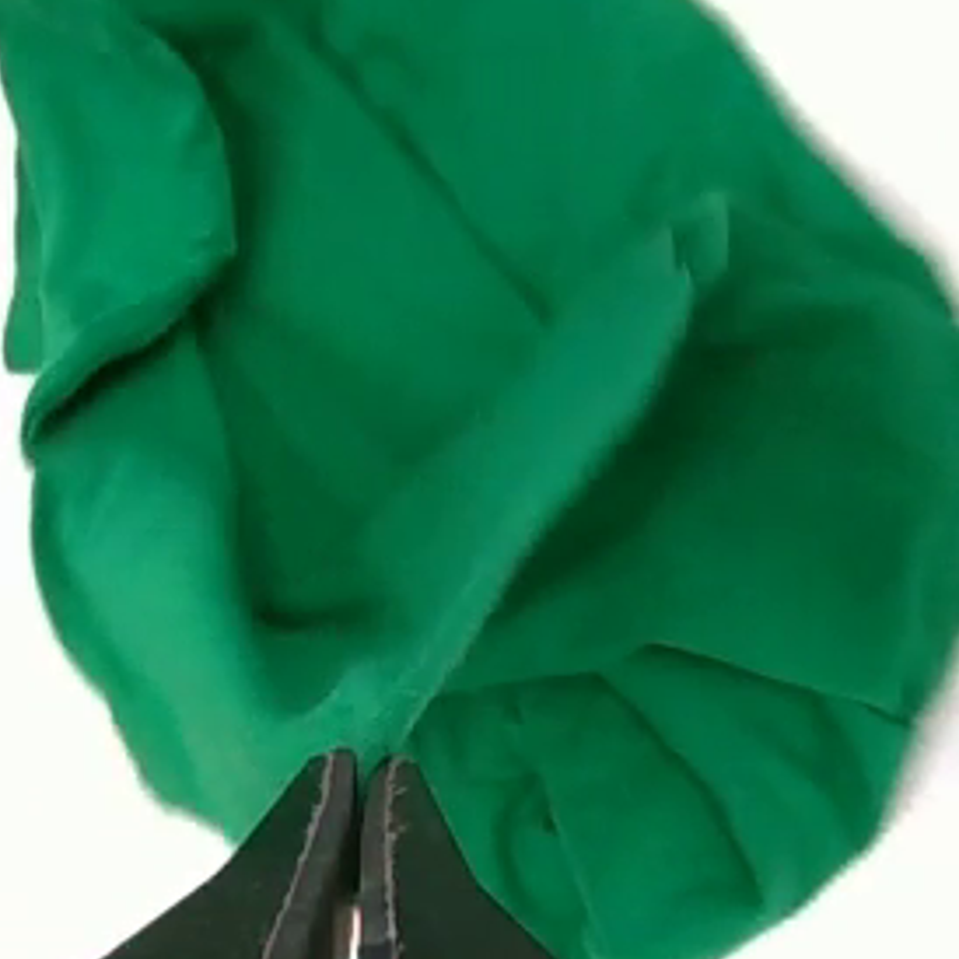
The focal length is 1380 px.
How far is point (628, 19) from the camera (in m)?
0.333
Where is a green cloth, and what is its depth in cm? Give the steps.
Pixel: (502, 418)
Edge pixels: (24, 443), (774, 97)
Size in pixels = √((774 − 24)² + (443 − 97)²) = 826 px
Physical size ≈ 21.2 cm
Distance = focal length × physical size / size in pixels = 1380 × 21.2 / 826 = 35.4 cm
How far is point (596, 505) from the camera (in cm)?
31.6
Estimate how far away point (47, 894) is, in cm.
44.4
